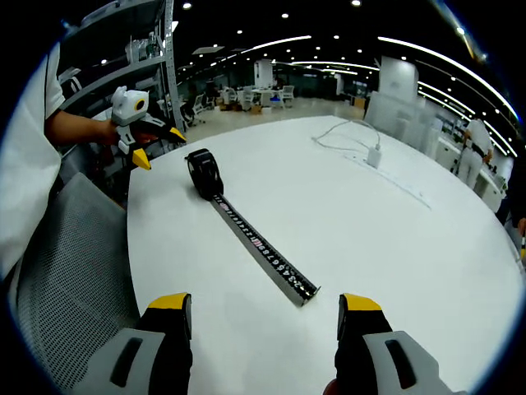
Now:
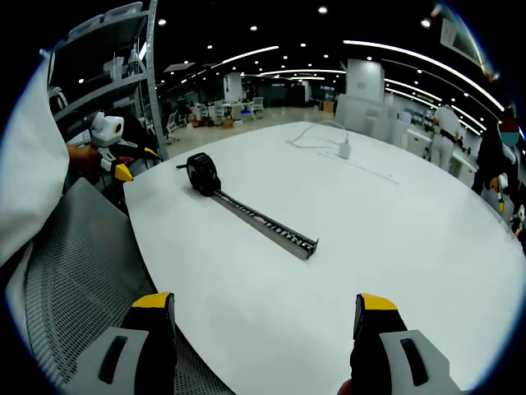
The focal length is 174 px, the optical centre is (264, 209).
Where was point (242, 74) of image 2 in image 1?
[274, 61]
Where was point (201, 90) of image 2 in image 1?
[231, 74]
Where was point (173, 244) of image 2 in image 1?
[160, 255]
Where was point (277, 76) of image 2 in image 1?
[309, 66]
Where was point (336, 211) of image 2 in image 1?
[350, 239]
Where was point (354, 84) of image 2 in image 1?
[387, 82]
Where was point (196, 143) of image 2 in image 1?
[221, 127]
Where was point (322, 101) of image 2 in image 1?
[354, 96]
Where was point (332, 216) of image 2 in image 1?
[344, 245]
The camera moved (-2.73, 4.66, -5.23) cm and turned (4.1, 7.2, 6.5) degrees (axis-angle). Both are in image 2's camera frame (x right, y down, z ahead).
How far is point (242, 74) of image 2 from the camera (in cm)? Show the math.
Same point in image 1: (274, 61)
Lens distortion: too large to triangulate
Depth ≈ 429.4 cm
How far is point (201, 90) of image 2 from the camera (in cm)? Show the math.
Same point in image 1: (231, 74)
Lens distortion: too large to triangulate
Depth ≈ 428.0 cm
